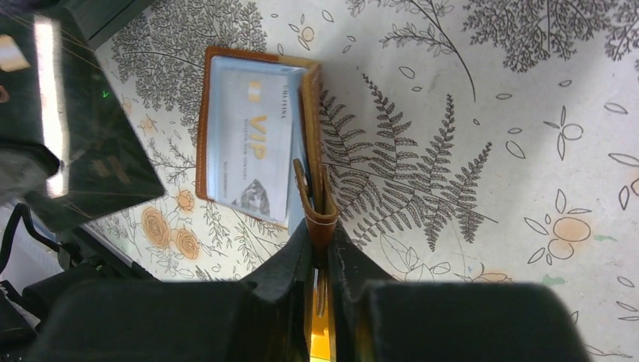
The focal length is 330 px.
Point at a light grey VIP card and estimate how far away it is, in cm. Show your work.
Location: (256, 124)
Endpoints: (246, 210), (258, 72)
Size in the image = sqrt((258 - 246)^2 + (210 - 72)^2) = 139 px
True size ≈ 8.7 cm
Depth = focal length * true size / size in the image = 330 * 8.7 / 139 = 20.7 cm
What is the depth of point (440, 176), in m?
0.16
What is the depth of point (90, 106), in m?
0.13
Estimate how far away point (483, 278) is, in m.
0.16
